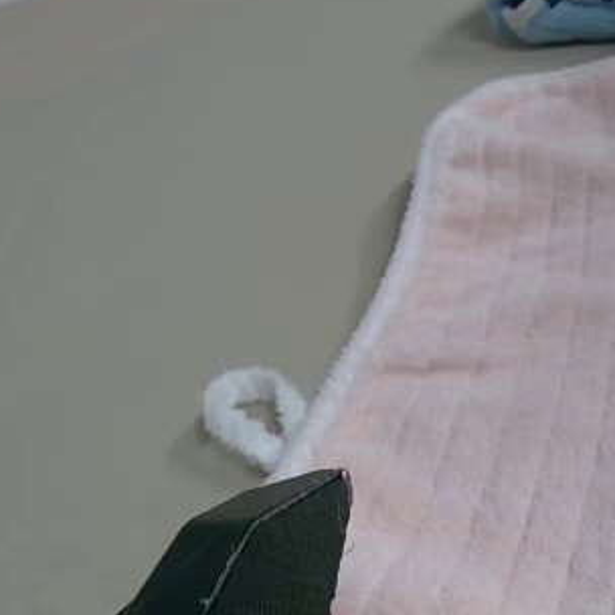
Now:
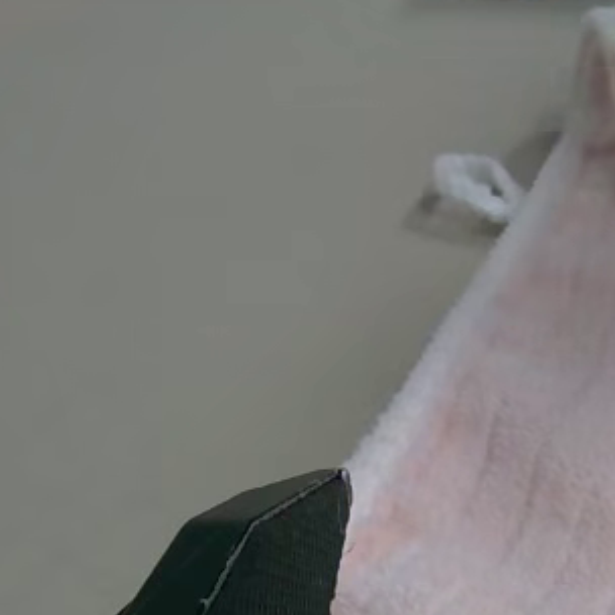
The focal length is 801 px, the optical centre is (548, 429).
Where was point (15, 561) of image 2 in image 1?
[34, 554]
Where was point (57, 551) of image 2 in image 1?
[70, 547]
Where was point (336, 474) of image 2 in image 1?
on the gripper
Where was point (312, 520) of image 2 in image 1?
on the gripper
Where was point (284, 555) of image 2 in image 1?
on the gripper
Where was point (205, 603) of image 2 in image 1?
on the gripper
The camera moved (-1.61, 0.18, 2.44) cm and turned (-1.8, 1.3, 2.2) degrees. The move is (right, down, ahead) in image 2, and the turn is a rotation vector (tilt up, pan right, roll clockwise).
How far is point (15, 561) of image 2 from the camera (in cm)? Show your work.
In image 1: (34, 554)
Lens distortion: too large to triangulate
Depth ≈ 16.3 cm
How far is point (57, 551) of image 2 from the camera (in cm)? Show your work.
In image 1: (70, 547)
Lens distortion: too large to triangulate
Depth ≈ 16.4 cm
